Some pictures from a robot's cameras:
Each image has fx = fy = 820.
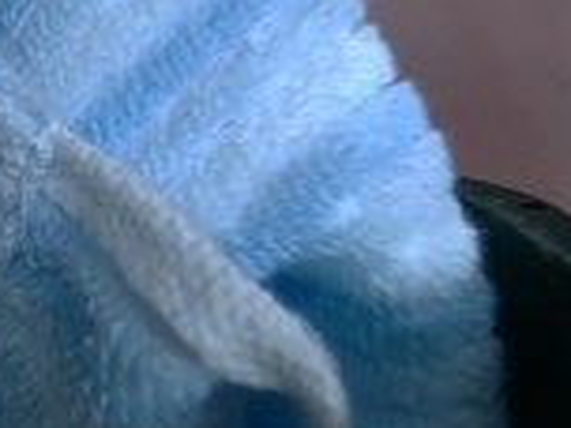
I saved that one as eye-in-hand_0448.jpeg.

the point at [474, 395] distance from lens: 9cm
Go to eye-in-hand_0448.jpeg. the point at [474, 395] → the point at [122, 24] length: 5cm
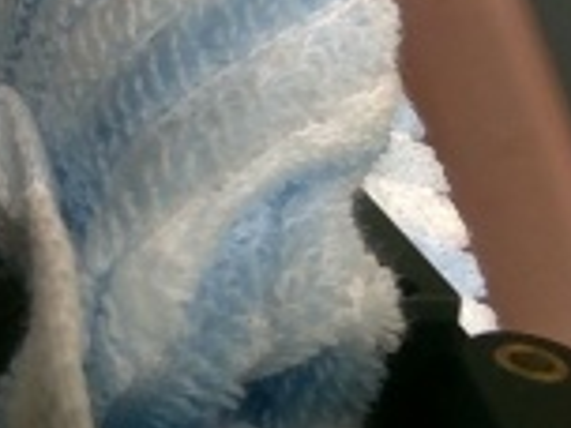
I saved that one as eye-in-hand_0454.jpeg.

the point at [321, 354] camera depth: 8cm
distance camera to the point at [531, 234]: 23cm
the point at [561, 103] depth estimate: 24cm
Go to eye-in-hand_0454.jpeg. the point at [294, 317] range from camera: 7cm
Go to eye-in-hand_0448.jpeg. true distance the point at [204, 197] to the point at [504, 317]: 3cm
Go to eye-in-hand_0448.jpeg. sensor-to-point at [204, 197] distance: 7cm
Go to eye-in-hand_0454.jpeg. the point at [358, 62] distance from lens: 8cm
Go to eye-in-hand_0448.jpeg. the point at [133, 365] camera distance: 7cm
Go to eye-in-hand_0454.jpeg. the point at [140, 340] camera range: 7cm
